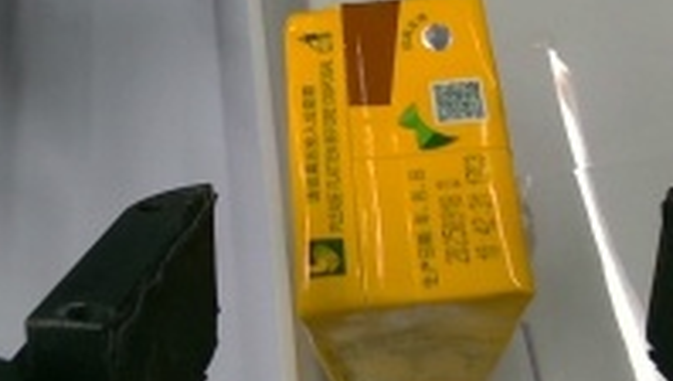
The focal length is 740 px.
[INFO] the point at (300,86) z-depth: 144 millimeters
[INFO] camera distance the point at (375,124) minus the point at (164,219): 51 millimeters
[INFO] the point at (164,219) distance from the point at (375,124): 60 millimeters
[INFO] range to the point at (538,22): 274 millimeters
[INFO] direct distance the point at (246,280)–the point at (667,270): 166 millimeters
[INFO] dist the point at (538,22) to the point at (514,192): 163 millimeters
[INFO] the point at (246,280) z distance from camera: 242 millimeters
[INFO] distant one of the point at (667,270), the point at (514,192): the point at (514,192)
